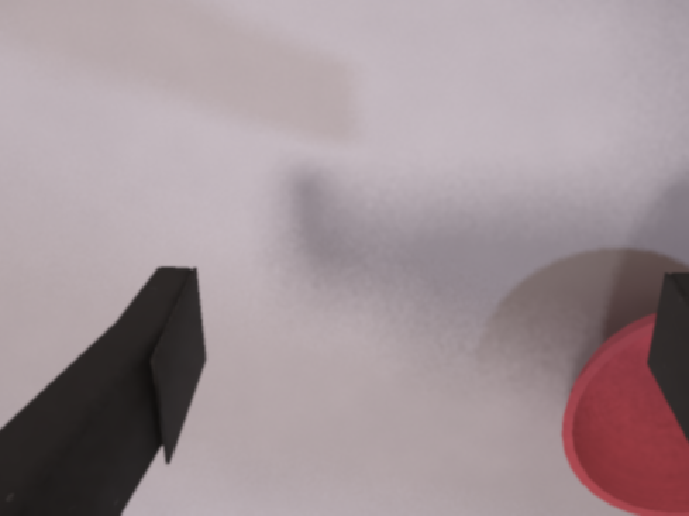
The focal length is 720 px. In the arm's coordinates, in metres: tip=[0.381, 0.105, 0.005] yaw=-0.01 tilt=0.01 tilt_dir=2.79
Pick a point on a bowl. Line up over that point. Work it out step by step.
Bowl: at (643, 432)
Where the gripper would land: (417, 173)
Gap right in the image: about 0.075 m
Gap up in the image: about -0.086 m
Image right, in the arm's axes = (cos(yaw), sin(yaw)) = (cos(-0.01), sin(-0.01)) = (1.000, -0.010)
Image up, in the arm's axes = (-sin(yaw), cos(yaw)) = (0.010, 1.000)
Move = gap right * image right + gap up * image up = 0.075 * (1.000, -0.010) + (-0.086) * (0.010, 1.000) = (0.074, -0.087) m
New position = tip + move = (0.381, 0.105) + (0.074, -0.087) = (0.455, 0.018) m
Distance to move = sqrt(0.074^2 + (-0.087)^2) = 0.114 m
Already lined up (within 0.02 m)? 0.114 >= 0.02, so no
